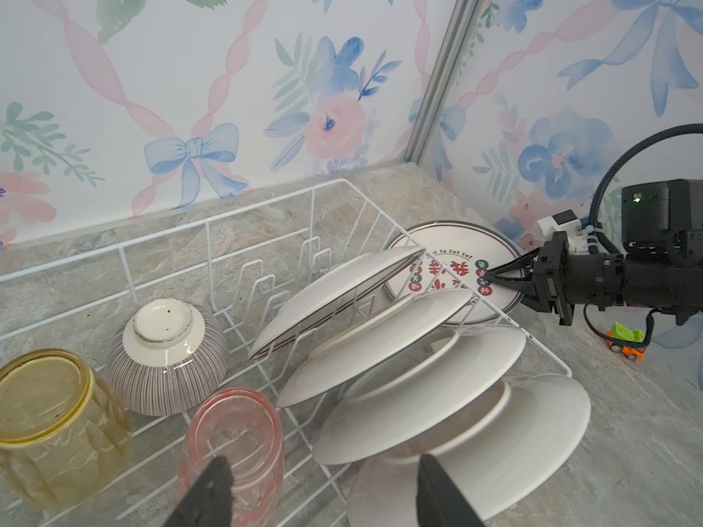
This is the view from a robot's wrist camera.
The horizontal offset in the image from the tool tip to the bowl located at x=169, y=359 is 13.1 centimetres left.
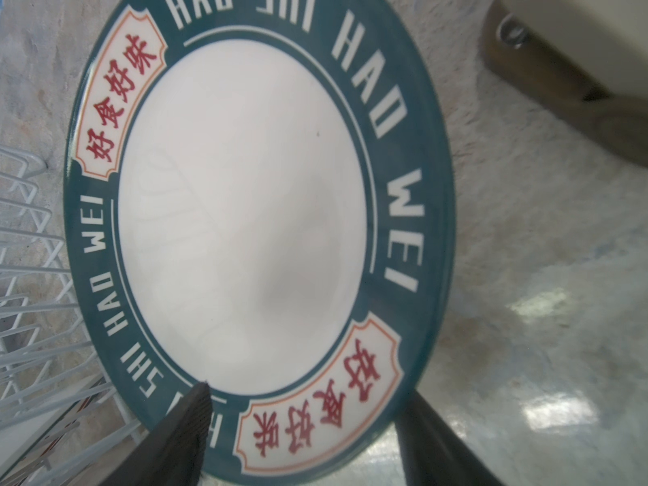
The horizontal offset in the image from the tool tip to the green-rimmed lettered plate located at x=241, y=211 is 2.7 centimetres left.
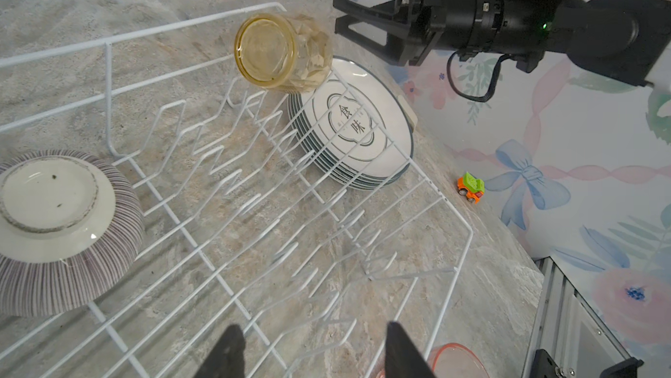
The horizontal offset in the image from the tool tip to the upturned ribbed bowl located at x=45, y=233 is 15.8 centimetres left.
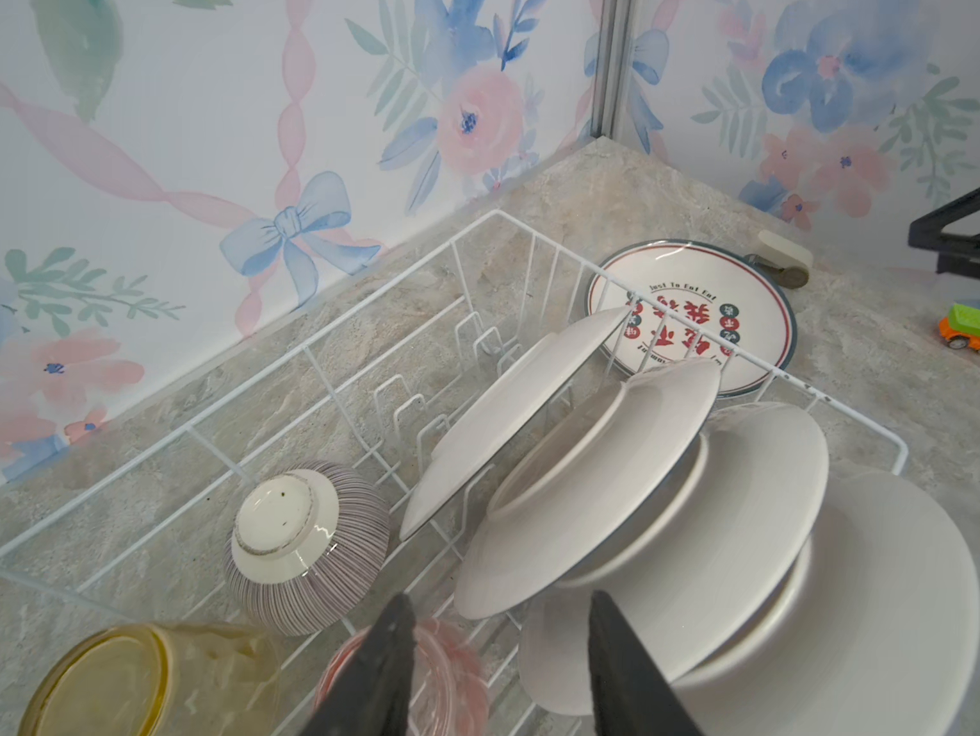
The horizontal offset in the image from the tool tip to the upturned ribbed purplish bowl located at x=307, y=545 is 11.8 centimetres left.
